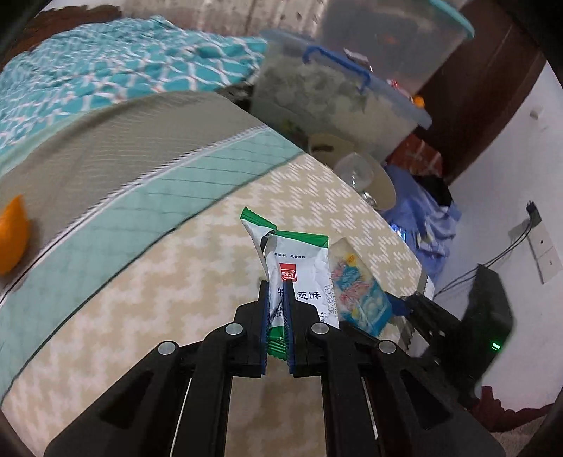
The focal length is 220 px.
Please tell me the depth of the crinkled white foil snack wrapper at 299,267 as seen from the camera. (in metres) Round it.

About 0.13 m from the camera.

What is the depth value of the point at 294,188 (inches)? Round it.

Roughly 11 in.

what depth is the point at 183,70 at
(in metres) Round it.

Somewhere near 0.42 m.

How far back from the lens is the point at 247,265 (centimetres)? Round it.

Roughly 20 cm.

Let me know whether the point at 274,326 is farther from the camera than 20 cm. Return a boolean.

false

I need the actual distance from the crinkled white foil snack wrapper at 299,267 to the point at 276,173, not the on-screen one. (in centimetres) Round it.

That's roughly 19 cm.

